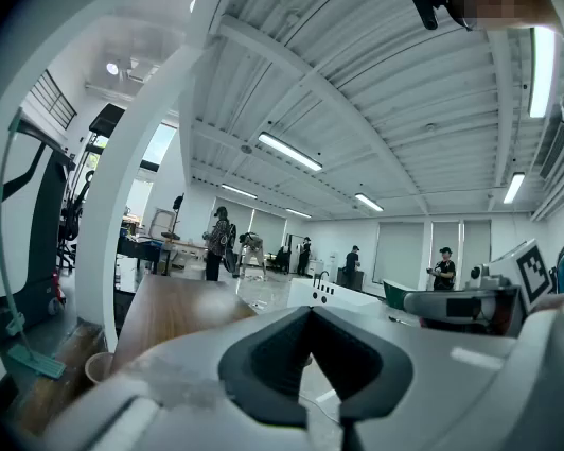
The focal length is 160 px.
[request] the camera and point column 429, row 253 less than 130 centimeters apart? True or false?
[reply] False
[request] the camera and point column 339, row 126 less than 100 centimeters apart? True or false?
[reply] False
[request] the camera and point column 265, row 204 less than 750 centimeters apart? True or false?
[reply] True
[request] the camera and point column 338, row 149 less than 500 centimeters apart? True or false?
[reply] True
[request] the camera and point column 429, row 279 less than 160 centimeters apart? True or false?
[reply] False
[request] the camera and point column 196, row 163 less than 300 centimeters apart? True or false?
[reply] False
